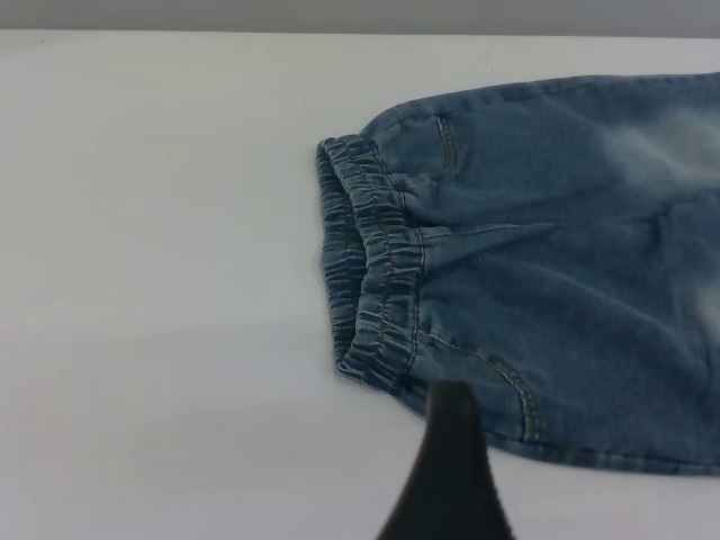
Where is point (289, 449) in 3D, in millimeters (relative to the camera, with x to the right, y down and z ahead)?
(-50, 109, 440)

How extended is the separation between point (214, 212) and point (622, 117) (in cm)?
38.4

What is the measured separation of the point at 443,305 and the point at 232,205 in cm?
19.9

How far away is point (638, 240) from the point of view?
541mm

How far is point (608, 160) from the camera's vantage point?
599 millimetres

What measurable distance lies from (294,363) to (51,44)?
434 mm

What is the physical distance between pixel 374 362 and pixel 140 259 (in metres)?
0.203

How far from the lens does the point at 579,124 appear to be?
0.629 metres

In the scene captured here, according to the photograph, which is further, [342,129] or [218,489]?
[342,129]

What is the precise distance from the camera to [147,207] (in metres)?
0.559

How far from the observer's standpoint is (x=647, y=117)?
2.141ft

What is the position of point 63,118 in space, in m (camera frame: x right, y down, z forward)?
(-0.268, -0.141, 0.615)

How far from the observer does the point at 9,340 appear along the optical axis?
47.5 cm

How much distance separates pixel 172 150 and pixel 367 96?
194 mm

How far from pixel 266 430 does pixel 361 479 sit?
70mm

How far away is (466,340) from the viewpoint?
0.479 meters

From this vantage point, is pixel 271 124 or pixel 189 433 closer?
pixel 189 433

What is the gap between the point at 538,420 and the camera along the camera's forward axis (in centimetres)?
44.9

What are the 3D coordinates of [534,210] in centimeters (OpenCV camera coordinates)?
(13.5, -5.5, 55.9)

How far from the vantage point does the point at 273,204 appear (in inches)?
22.56
